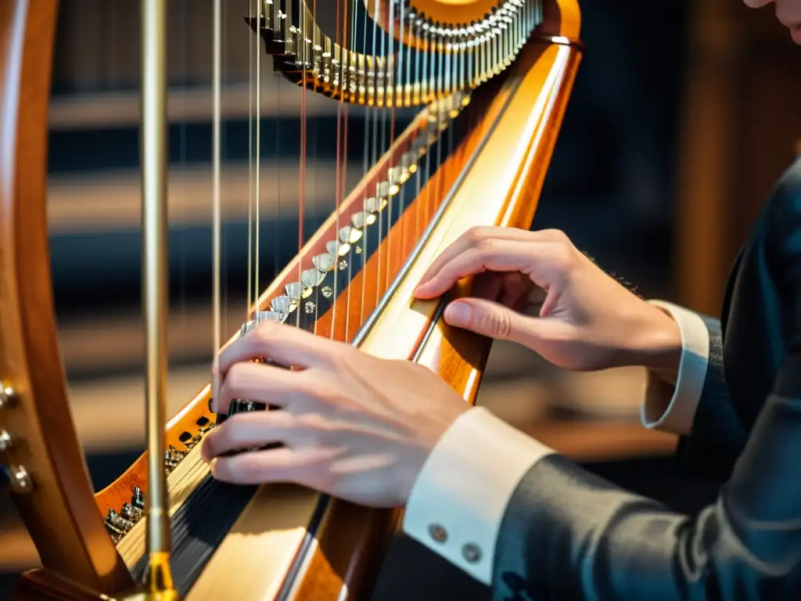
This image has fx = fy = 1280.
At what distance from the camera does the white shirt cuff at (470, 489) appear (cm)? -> 72.7 centimetres
